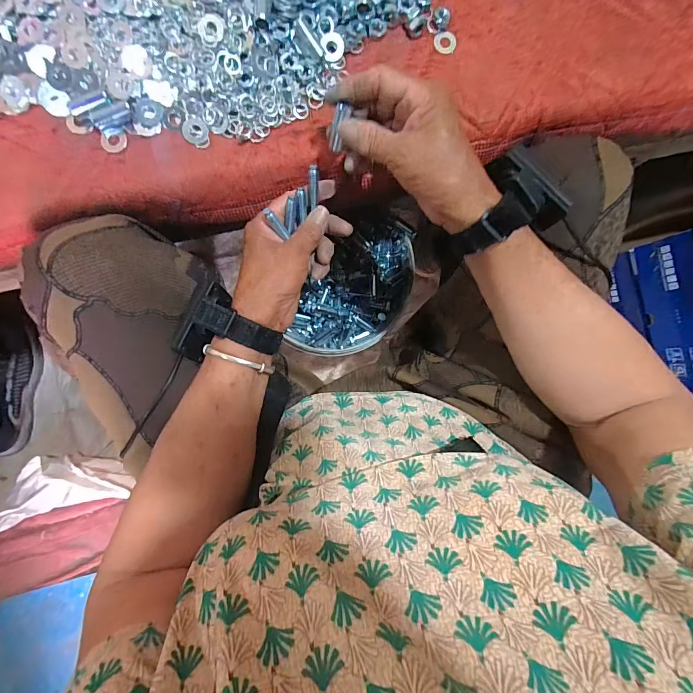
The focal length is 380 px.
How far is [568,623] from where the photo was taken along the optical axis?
185 mm

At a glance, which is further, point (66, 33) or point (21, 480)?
point (21, 480)

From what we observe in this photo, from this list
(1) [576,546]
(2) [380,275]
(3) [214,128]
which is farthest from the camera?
(2) [380,275]

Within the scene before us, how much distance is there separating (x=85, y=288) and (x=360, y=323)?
0.385 m

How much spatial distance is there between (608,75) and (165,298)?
46.8 centimetres

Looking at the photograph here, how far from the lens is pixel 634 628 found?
179 millimetres

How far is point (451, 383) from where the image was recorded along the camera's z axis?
419 millimetres

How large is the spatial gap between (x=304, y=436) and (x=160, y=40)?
14.28 inches

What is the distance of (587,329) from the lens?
12.19 inches

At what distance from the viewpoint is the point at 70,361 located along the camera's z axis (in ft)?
1.014

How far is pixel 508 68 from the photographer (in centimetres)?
35.8

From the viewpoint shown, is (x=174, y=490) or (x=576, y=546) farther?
(x=174, y=490)

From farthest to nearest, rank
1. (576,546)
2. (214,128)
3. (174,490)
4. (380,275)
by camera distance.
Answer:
(380,275) → (214,128) → (174,490) → (576,546)

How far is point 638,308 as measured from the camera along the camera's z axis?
753mm

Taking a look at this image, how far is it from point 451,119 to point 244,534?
0.323 meters

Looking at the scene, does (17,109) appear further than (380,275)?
No

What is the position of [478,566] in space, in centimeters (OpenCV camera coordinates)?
(7.6, 12.6, 21.5)

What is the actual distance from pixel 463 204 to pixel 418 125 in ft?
0.215

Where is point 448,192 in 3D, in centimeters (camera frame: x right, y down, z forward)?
(7.7, -11.6, 28.3)

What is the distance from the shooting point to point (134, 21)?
1.044 feet

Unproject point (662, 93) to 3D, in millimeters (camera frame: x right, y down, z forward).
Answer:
(318, -255, 379)

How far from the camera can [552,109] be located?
1.203 ft

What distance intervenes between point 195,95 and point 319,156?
0.116 meters
